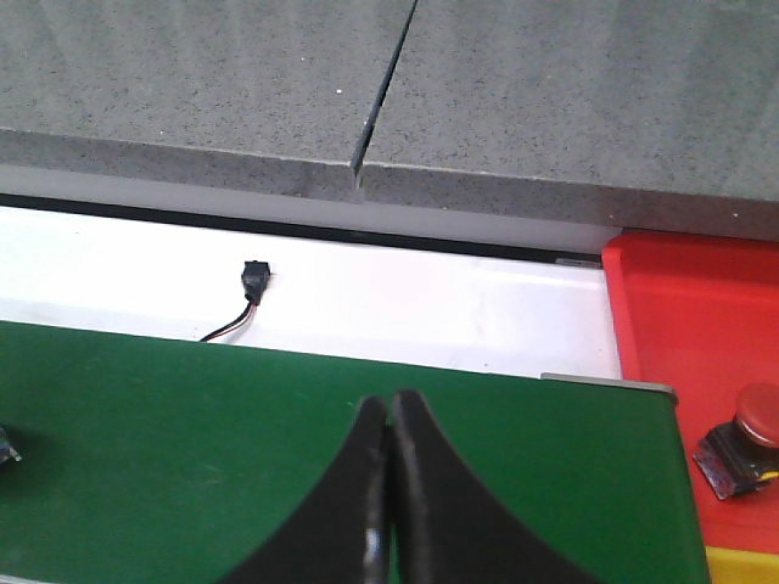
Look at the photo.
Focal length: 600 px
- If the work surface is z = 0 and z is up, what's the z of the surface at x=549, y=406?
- 6.9 cm
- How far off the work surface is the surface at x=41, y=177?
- 3.6 cm
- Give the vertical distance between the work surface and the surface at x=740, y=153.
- 9.6 cm
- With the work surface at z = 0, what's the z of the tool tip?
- 26.5 cm
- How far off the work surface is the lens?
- 37.0 cm
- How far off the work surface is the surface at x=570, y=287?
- 0.0 cm
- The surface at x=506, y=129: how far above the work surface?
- 9.6 cm
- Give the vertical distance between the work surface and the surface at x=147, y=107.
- 9.6 cm
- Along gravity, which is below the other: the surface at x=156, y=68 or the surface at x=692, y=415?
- the surface at x=692, y=415
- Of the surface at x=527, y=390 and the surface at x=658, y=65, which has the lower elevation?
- the surface at x=527, y=390
